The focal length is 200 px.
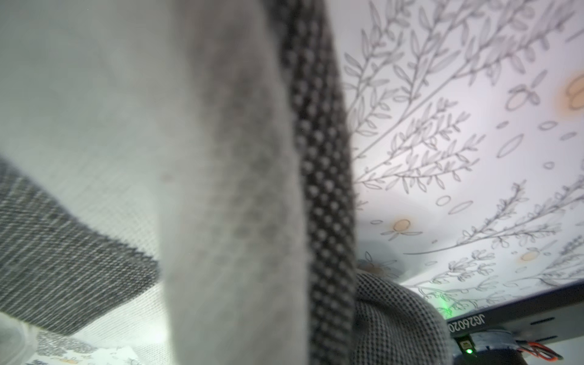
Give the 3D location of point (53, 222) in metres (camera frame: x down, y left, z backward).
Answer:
(0.013, 0.085, -0.072)

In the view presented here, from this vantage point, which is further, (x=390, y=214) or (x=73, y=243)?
(x=390, y=214)

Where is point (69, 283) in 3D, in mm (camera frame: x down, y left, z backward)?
(39, 94, -85)

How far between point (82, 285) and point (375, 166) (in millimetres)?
134

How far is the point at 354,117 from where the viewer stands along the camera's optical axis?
7.7cm

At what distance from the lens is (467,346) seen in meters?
0.17

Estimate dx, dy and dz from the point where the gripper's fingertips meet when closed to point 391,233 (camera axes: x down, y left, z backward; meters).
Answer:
(-0.025, -0.053, -0.018)

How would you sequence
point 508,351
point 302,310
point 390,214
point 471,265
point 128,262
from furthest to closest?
point 508,351
point 471,265
point 390,214
point 128,262
point 302,310

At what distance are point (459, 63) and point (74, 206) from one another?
0.452 ft

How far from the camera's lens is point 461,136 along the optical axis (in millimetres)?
82

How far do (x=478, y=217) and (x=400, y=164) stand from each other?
5.9cm

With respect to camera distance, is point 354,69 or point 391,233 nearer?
point 354,69

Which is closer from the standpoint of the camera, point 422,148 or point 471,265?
point 422,148

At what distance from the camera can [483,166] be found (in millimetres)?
90

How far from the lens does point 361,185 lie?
0.10 meters

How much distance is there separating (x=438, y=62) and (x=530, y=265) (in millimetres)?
147

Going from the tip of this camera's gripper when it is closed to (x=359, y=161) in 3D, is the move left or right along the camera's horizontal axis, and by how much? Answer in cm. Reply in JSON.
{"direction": "right", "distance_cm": 2.8}

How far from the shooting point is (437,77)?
0.07 metres

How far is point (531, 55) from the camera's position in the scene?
0.07 m

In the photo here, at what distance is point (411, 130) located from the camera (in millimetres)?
81

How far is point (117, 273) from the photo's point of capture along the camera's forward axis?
0.280 feet

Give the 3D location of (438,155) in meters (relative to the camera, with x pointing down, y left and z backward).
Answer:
(-0.011, -0.061, -0.087)

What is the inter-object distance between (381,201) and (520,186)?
0.07 m

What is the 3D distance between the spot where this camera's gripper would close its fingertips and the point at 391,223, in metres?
0.06

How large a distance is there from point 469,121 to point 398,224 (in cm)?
5.4

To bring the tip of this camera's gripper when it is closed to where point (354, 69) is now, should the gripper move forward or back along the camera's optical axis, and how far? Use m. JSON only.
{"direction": "back", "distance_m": 0.027}

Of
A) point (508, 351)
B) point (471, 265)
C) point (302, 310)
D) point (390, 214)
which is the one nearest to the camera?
point (302, 310)
